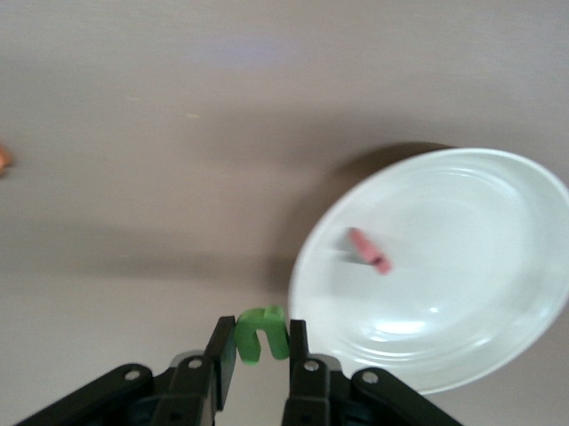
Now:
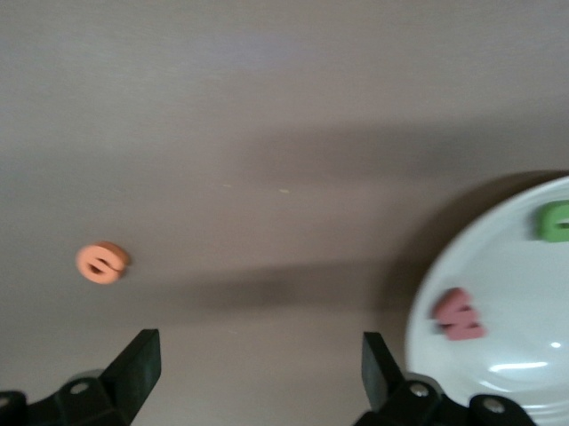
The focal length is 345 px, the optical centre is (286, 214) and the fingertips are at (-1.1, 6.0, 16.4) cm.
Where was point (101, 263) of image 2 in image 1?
out of view
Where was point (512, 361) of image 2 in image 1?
[395, 320]
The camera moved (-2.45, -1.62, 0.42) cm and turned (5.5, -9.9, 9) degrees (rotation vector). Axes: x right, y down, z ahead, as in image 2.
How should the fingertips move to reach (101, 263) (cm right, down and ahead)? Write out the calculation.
Match in image 1: out of view, so can't triangulate
Depth: about 21.0 cm
Right of the camera = (x - centre x) * depth / focal length = (101 - 286) * 21.0 / 345 = -11.3 cm
Down from the camera = (y - centre y) * depth / focal length = (263 - 214) * 21.0 / 345 = 3.0 cm
Offset = (right, down, depth) - fingertips = (-11.3, 3.0, 21.0) - (-1.1, 6.0, 16.4) = (-10.2, -3.0, 4.6) cm
Between the fingers? no
